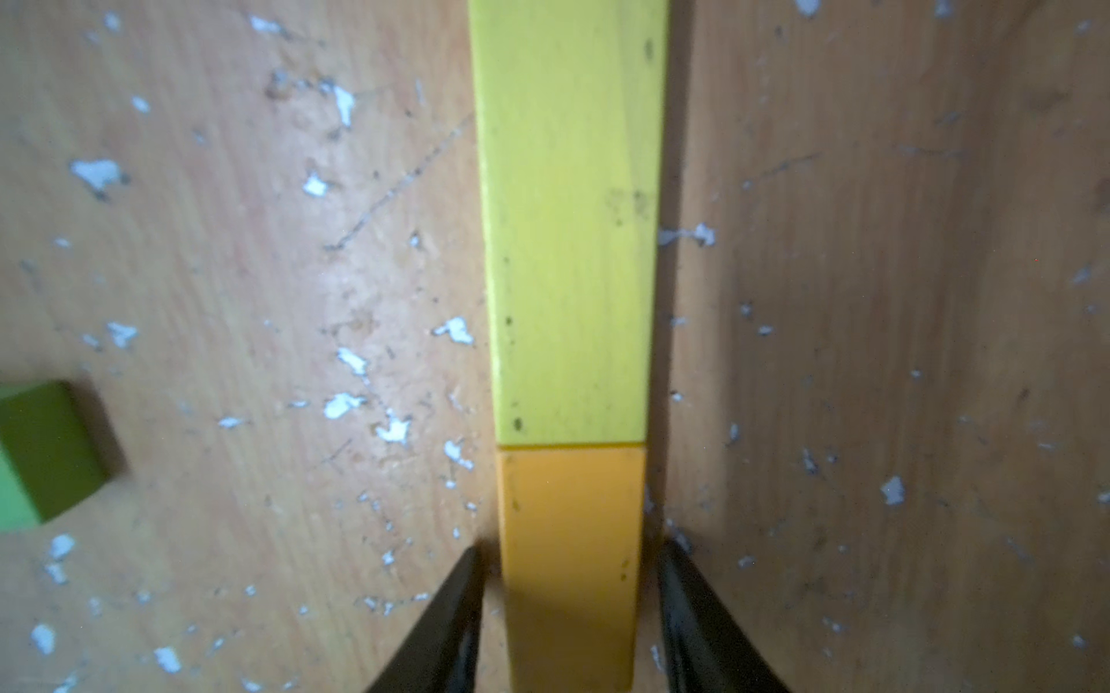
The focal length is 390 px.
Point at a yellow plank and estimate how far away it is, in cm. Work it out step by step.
Pixel: (570, 241)
Edge pixels: (483, 222), (656, 222)
Size in pixels = 656 - 483 = 173 px
Actual size ≈ 2.8 cm
Distance = focal length · actual size / size in pixels = 390 · 2.8 / 173 = 6.3 cm
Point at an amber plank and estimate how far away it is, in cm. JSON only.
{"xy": [570, 541], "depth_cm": 7.8}
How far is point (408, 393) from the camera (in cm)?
8.4
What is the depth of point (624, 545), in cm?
8.0
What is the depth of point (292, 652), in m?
0.10
